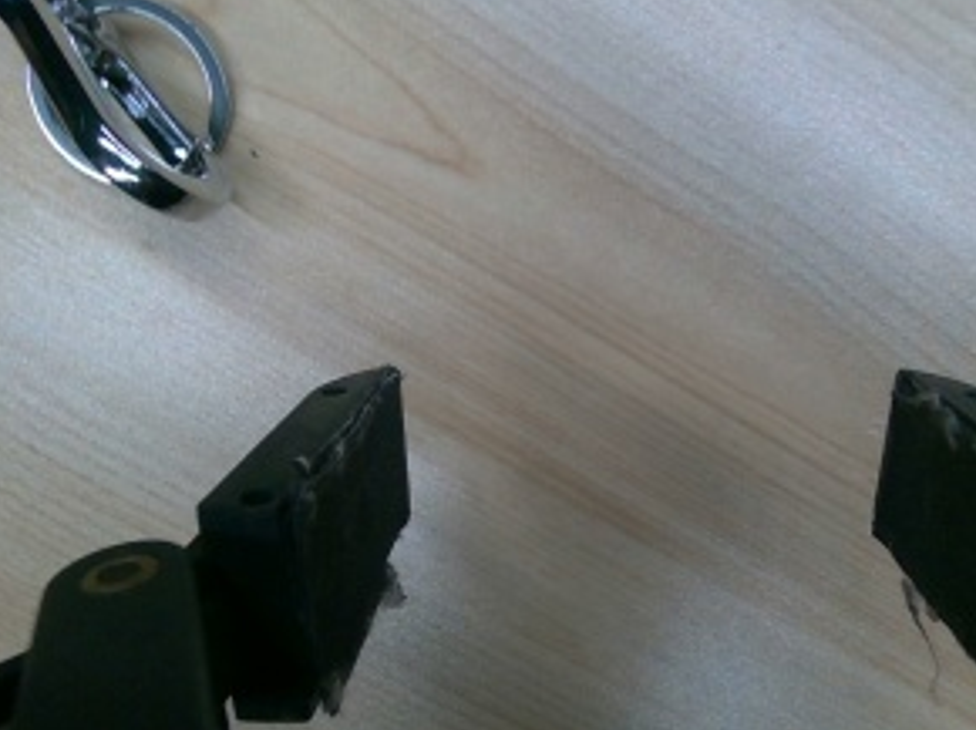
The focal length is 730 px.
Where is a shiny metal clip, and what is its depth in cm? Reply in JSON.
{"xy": [112, 129], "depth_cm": 10.2}
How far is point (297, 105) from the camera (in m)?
0.122
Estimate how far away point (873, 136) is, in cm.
12.5
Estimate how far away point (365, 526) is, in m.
0.083
